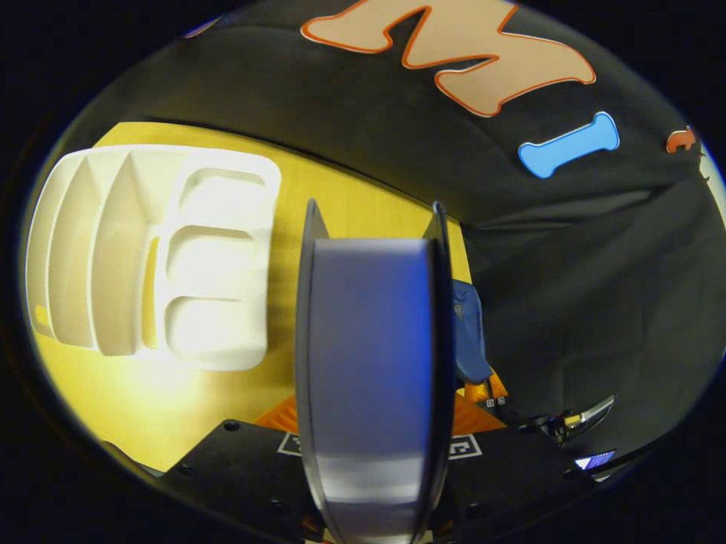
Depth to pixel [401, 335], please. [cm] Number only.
7.0
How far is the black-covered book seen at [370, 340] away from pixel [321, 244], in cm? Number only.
3.8
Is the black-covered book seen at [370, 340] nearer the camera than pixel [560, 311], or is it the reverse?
black-covered book seen at [370, 340]
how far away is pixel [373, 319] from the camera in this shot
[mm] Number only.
72
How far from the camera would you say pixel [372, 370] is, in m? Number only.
0.067
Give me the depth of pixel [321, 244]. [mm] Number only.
79
